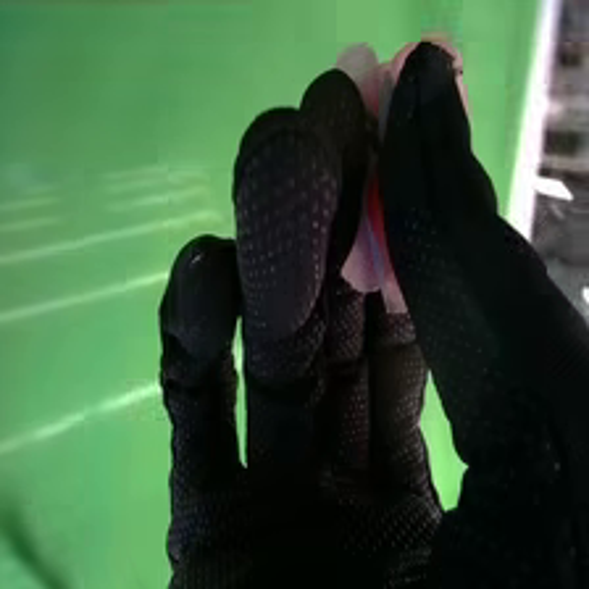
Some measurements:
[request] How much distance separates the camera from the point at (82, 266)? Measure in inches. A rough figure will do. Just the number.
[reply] 11
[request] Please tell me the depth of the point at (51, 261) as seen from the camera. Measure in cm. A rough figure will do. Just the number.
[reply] 28
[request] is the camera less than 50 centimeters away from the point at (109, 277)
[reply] Yes
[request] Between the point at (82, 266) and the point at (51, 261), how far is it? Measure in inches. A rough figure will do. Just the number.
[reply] 1
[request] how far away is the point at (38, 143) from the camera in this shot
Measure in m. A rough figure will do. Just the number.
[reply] 0.26
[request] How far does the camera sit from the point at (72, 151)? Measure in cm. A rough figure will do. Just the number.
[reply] 27
